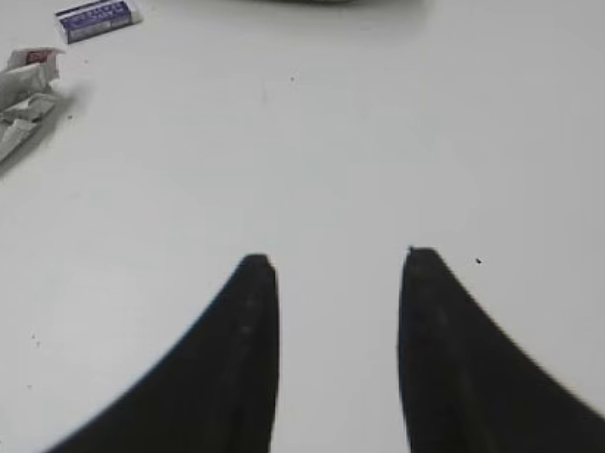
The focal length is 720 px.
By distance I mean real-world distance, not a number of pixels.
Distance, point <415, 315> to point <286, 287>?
approx. 0.266 metres

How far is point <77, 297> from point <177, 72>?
approx. 0.155 metres

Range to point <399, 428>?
approx. 0.334 metres

